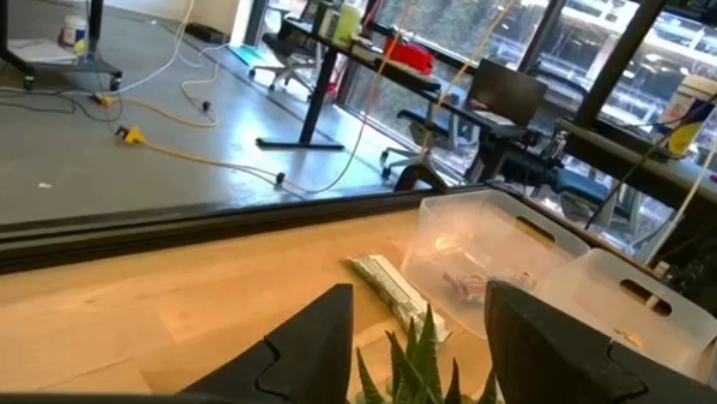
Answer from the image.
please estimate depth for the spot at pixel (x=579, y=180)
I need it in centimeters.
=> 248 cm.
Find how much deeper the spot at pixel (x=709, y=47) is than the spot at pixel (x=157, y=278) in this image. I need it in centimeters.
=> 220 cm.
Given the spot at pixel (x=366, y=137) and the spot at pixel (x=445, y=130), return the one farther from the camera.
=> The spot at pixel (x=366, y=137).
what is distance between the spot at pixel (x=579, y=180) and the spot at pixel (x=445, y=130)
I need it in centimeters.
=> 84 cm.
Of the spot at pixel (x=106, y=71) and the spot at pixel (x=171, y=178), which one is farther from the camera?
=> The spot at pixel (x=106, y=71).
For the log: distance between the spot at pixel (x=106, y=71) and the spot at pixel (x=157, y=278), in centimeters?
=> 270 cm.
Compute the norm of the vector from the spot at pixel (x=366, y=137) to the spot at pixel (x=171, y=178). I need it in centimeters.
=> 175 cm.
